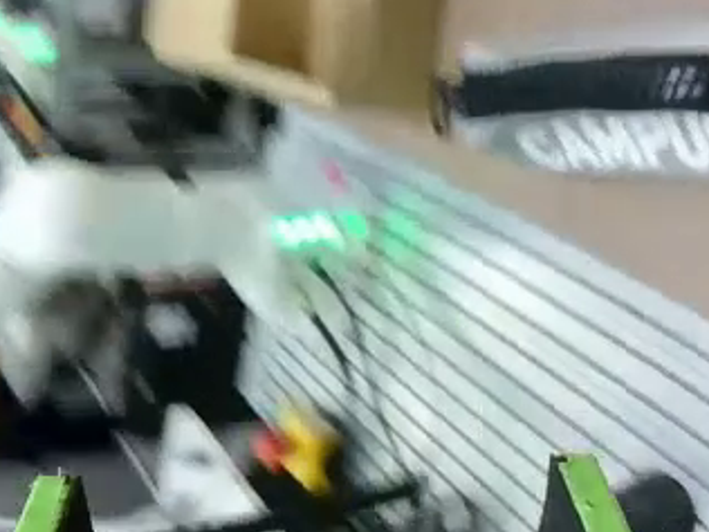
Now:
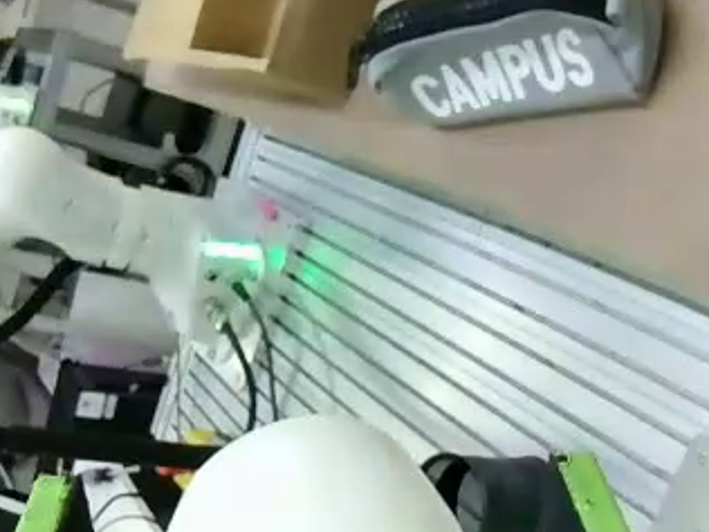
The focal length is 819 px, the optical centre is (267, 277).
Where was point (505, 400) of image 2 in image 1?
[635, 415]
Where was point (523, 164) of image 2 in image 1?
[656, 234]
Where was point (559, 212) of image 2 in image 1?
[702, 295]
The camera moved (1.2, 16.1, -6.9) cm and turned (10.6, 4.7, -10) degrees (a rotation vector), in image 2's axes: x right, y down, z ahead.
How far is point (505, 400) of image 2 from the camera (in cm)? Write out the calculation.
Match in image 1: (635, 415)
Lens distortion: too large to triangulate
Estimated depth: about 65.1 cm
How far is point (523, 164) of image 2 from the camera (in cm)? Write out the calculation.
Match in image 1: (656, 234)
Lens distortion: too large to triangulate
Estimated depth: about 49.9 cm
